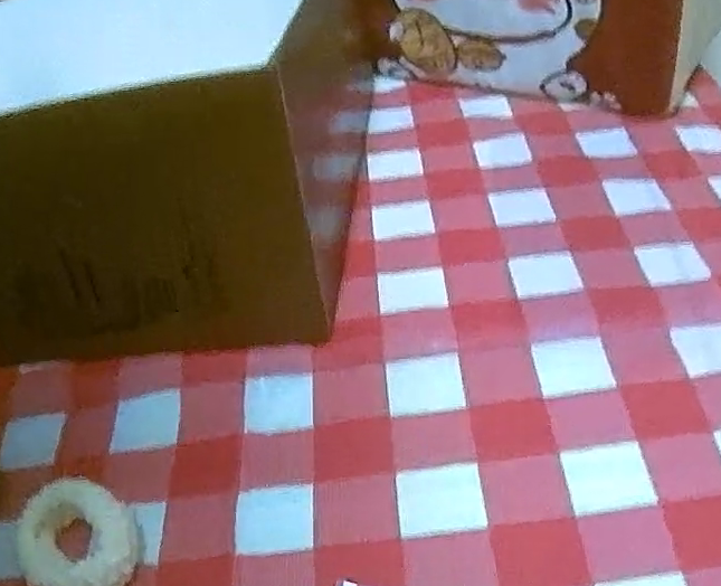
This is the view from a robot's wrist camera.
From where the picture was taken, the spot at (280, 290) is about 313 mm away.
From where the picture was taken, the spot at (349, 329) is about 334 mm away.
The spot at (132, 518) appears at a camera distance of 260 mm.
Looking through the camera, the spot at (639, 321) is about 315 mm away.
The distance between the lens and the spot at (283, 129) is 271 mm.
From the look of it, the spot at (691, 415) is 273 mm from the camera.
A string stretched from the spot at (280, 290) to the spot at (567, 546) would measure 142 mm.
